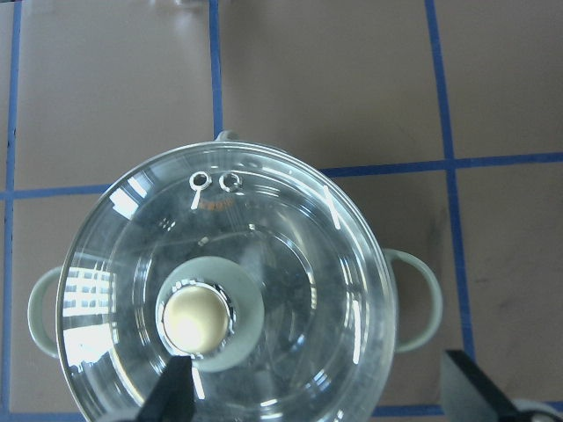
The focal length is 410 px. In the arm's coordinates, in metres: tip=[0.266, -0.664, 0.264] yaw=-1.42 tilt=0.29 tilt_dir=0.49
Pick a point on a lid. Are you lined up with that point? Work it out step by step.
Lid: pixel (297, 329)
Going straight down, the gripper lands at: (321, 318)
Error right in the image ≈ -0.022 m
Error up in the image ≈ -0.009 m
Image right, in the arm's axes = (cos(yaw), sin(yaw)) = (cos(-1.42), sin(-1.42)) = (0.150, -0.989)
Image up, in the arm's axes = (-sin(yaw), cos(yaw)) = (0.989, 0.150)
Move = error right · image right + error up · image up = -0.022 · (0.150, -0.989) + (-0.009) · (0.989, 0.150) = (-0.012, 0.020) m
Target = tip + move = (0.266, -0.664) + (-0.012, 0.020) = (0.254, -0.644) m
Length of the move = √((-0.012)² + 0.020²) = 0.023 m
Lined up (within 0.02 m)? 0.023 ≥ 0.02, so no
